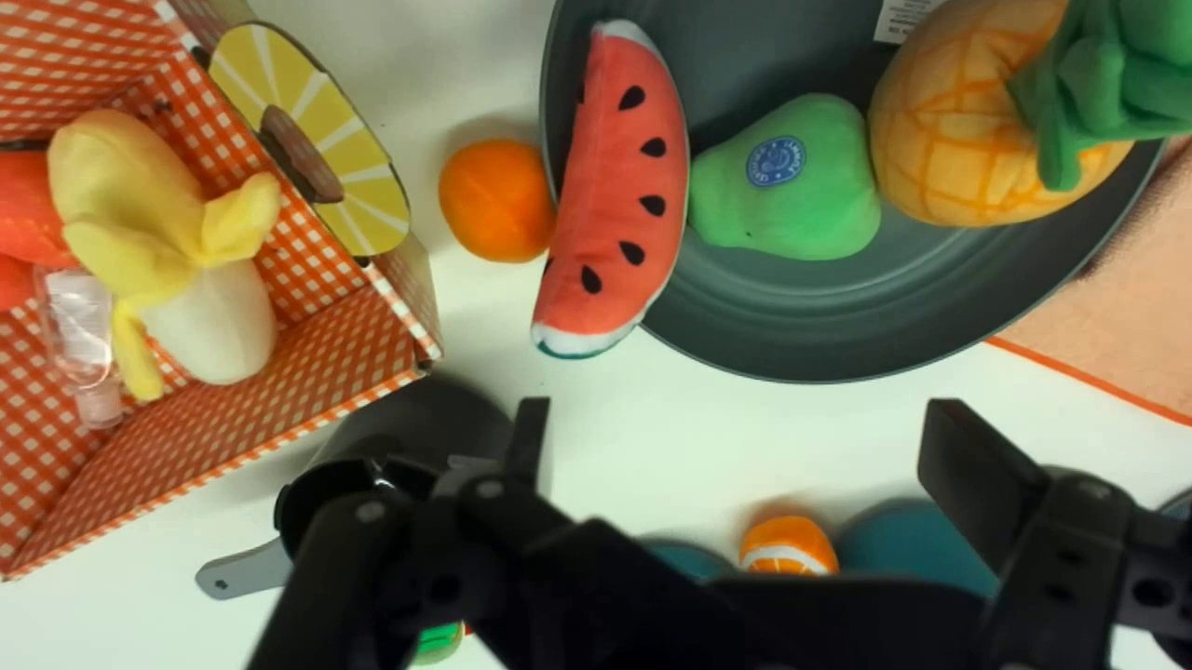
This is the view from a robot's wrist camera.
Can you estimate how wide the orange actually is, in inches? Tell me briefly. 1.9 inches or so.
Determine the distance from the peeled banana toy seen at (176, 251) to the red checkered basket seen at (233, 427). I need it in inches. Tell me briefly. About 3.2 inches apart.
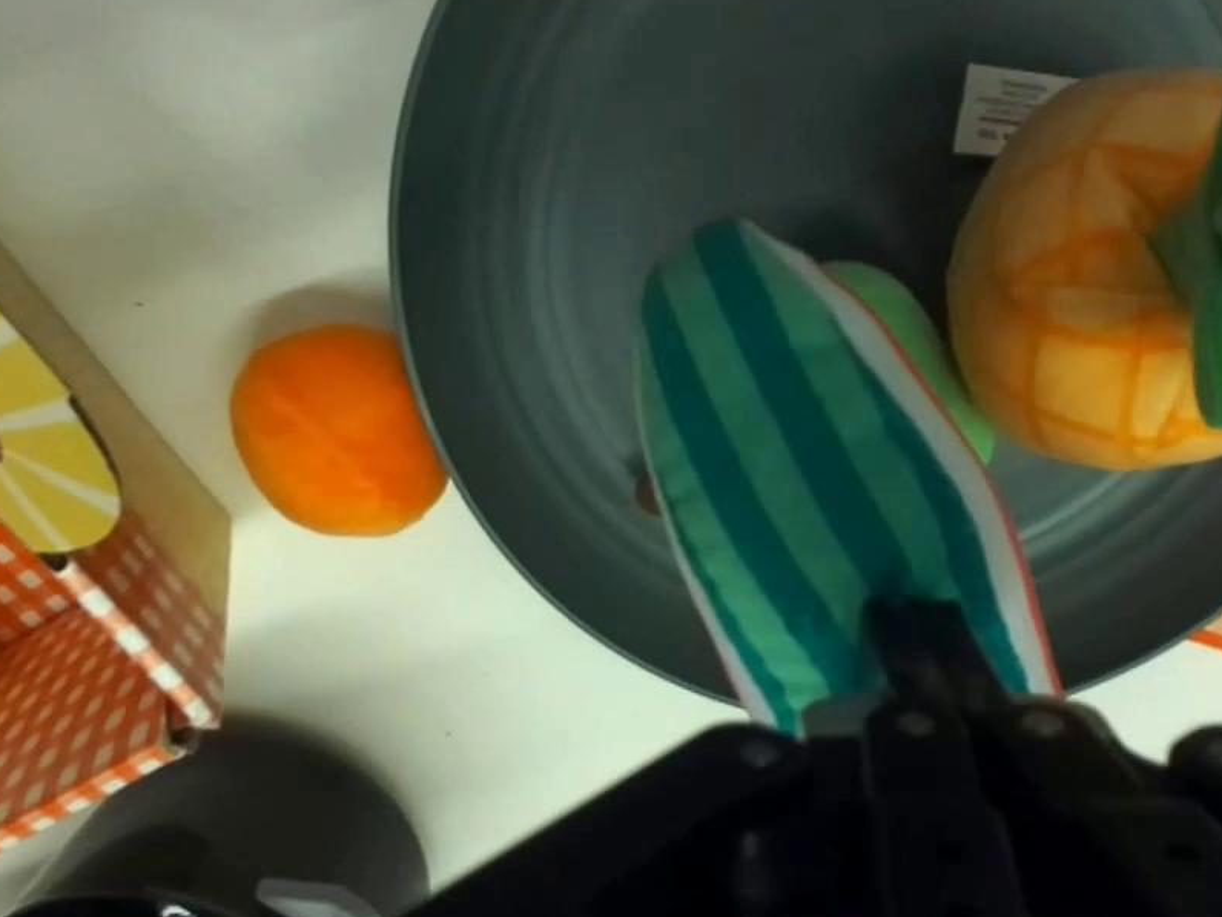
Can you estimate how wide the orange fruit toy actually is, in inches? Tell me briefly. 1.8 inches or so.
